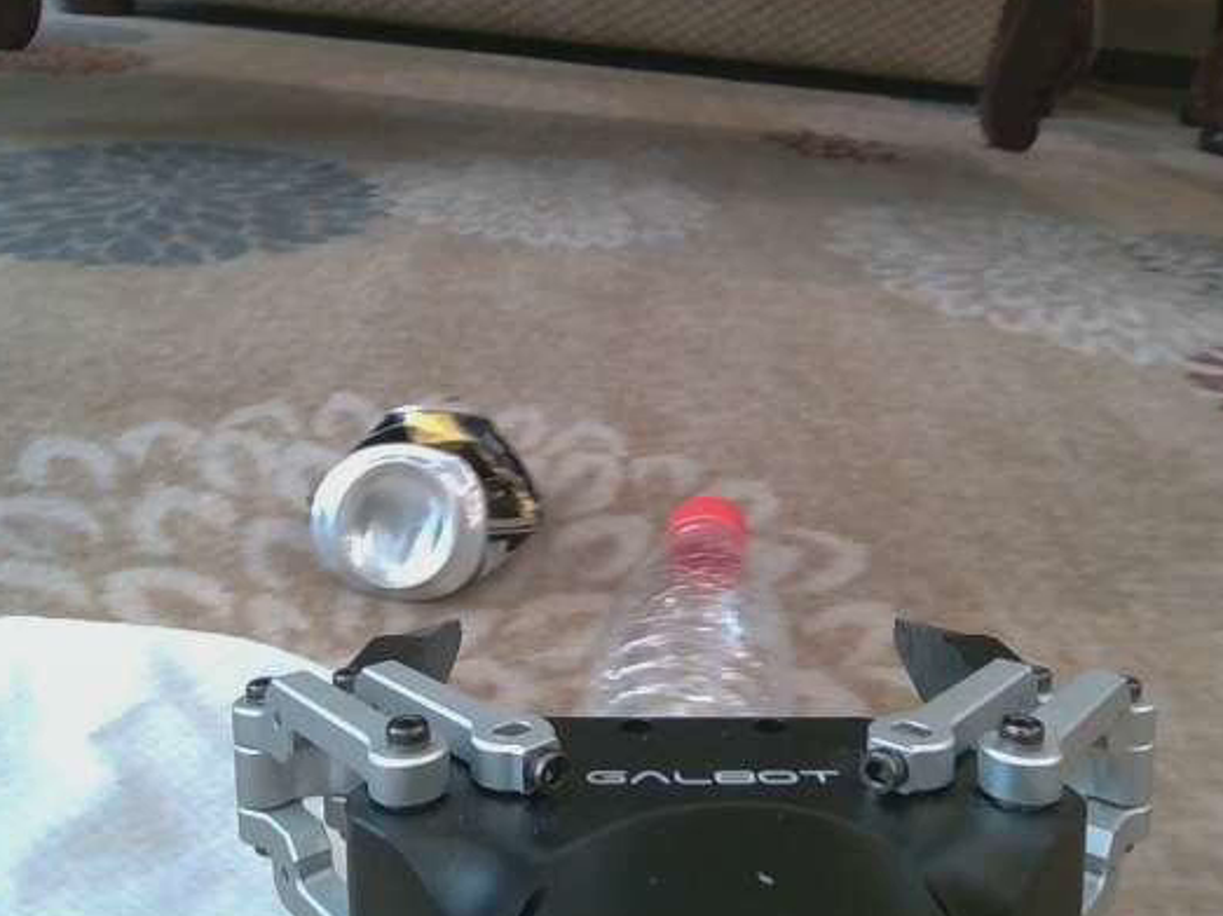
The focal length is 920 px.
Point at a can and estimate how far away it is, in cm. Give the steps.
Pixel: (415, 516)
Edges: (359, 445), (487, 572)
Size in the image = √((487 − 359)² + (572 − 445)²) = 180 px
Physical size ≈ 7.0 cm
Distance from the camera = focal length × physical size / size in the image = 920 × 7.0 / 180 = 35.8 cm
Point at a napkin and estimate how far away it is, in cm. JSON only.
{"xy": [64, 774], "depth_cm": 24.1}
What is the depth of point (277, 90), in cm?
123.4
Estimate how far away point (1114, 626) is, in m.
0.388
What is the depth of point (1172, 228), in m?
1.069
